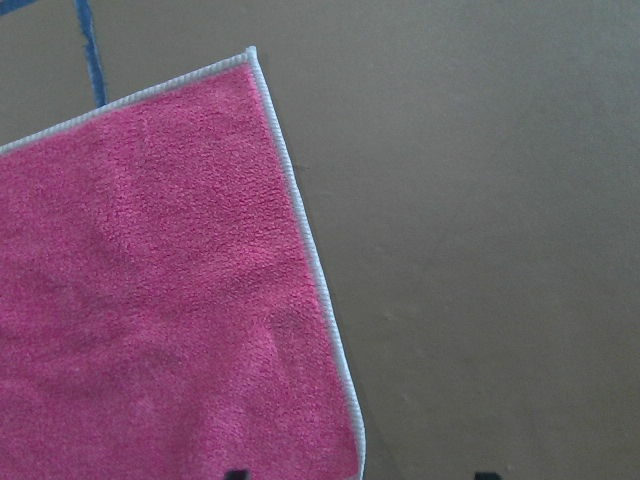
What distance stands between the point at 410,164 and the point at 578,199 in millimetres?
85

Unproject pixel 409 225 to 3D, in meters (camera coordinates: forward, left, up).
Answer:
(0.244, -0.047, 0.007)

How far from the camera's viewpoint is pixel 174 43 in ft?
0.919

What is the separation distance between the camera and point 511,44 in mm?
246

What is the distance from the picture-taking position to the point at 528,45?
244mm

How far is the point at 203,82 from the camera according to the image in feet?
0.893

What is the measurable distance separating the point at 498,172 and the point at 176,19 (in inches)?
8.27

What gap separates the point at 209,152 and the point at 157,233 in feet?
0.181

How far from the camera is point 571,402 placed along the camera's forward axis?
8.74 inches

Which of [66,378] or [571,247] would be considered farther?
[66,378]

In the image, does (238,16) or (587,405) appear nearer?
(587,405)

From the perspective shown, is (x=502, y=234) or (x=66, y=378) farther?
(x=66, y=378)

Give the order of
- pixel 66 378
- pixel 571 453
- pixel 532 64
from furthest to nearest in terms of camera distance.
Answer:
1. pixel 66 378
2. pixel 532 64
3. pixel 571 453

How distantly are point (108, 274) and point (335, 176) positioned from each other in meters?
0.142

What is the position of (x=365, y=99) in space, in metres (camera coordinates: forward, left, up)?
(0.256, -0.024, 0.077)

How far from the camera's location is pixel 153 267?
0.263m

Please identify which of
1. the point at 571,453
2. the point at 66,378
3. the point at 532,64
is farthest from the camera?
the point at 66,378

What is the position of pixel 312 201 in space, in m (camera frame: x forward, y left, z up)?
(0.255, 0.005, 0.020)

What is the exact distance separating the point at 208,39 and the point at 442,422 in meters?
0.251

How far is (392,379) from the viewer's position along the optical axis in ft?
0.778

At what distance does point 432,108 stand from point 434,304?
105 mm

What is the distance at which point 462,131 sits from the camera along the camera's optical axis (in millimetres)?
245

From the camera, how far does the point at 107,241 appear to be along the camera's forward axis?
269 millimetres
